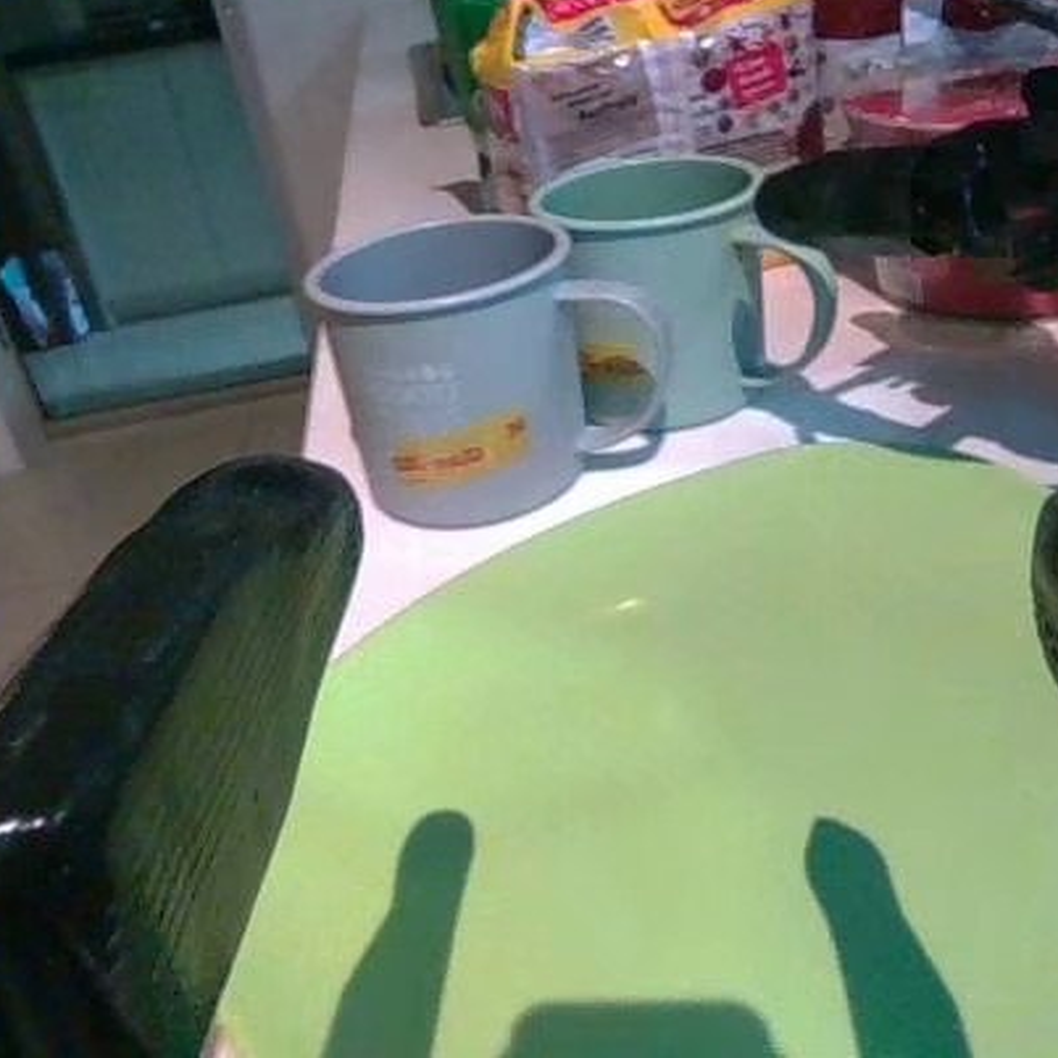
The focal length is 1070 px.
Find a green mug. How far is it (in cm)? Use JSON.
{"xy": [661, 227], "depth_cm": 34.4}
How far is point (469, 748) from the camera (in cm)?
24.8
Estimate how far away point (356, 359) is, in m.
0.324
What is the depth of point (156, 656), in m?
0.066
